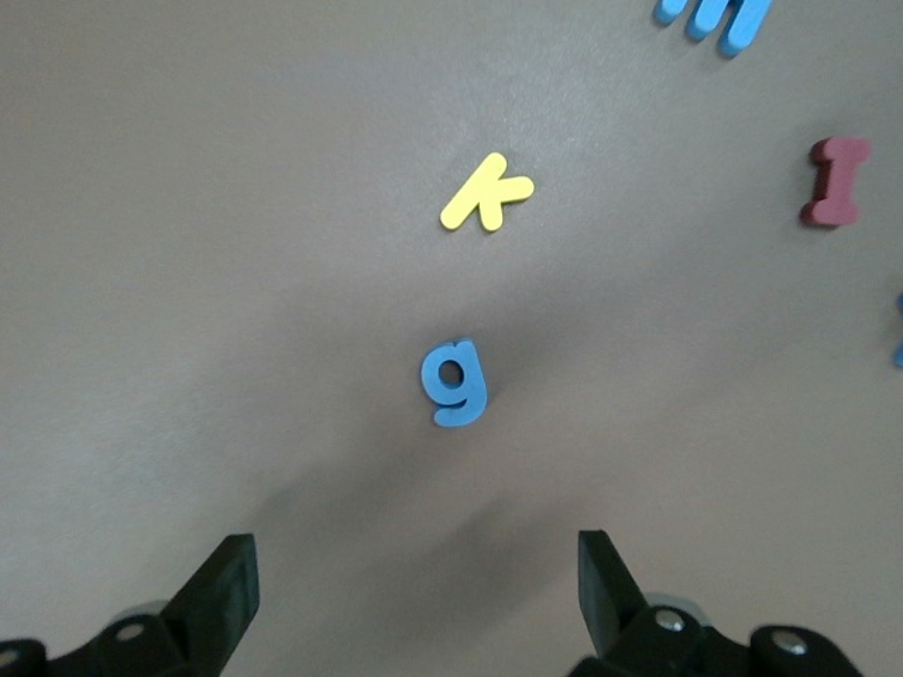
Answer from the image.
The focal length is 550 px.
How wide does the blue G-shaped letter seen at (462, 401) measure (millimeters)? 24 millimeters.
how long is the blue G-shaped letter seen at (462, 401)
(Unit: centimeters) 3.3 centimeters.
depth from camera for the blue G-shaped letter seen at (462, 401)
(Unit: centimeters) 21.9 centimeters.
